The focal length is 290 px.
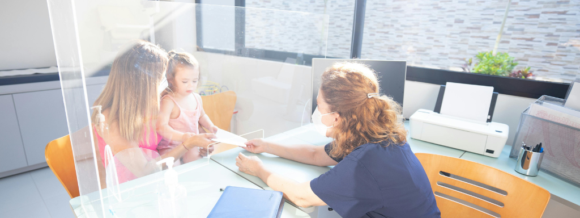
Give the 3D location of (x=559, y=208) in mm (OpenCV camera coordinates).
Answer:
(1309, 479, 1396)

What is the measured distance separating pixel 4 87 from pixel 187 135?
2.14m

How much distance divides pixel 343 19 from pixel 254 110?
1.33m

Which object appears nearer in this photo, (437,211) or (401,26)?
(437,211)

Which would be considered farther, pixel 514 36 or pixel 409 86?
pixel 409 86

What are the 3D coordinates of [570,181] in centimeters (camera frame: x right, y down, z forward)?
(117, 30, 120)

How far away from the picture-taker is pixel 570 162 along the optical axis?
119cm

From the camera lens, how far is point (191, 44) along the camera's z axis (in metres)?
1.02

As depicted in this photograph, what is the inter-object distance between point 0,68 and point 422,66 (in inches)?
137

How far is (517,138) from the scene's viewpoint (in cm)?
140

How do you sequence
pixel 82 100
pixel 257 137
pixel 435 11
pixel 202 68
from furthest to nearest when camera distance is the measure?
1. pixel 435 11
2. pixel 257 137
3. pixel 202 68
4. pixel 82 100

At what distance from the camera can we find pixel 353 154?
2.95 ft

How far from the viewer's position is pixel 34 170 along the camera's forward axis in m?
2.56

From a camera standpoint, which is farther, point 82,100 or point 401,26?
point 401,26

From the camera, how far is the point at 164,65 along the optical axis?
36.4 inches

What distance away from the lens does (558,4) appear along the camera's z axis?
4.98 ft

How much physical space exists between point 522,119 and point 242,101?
53.2 inches

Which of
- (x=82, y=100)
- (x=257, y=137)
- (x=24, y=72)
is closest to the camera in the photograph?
(x=82, y=100)

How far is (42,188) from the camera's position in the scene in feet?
7.48

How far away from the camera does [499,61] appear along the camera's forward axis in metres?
1.71

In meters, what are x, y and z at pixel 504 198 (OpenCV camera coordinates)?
(0.81, 0.34, 1.09)

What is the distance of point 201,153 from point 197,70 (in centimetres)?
35

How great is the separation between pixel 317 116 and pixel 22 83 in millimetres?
2543
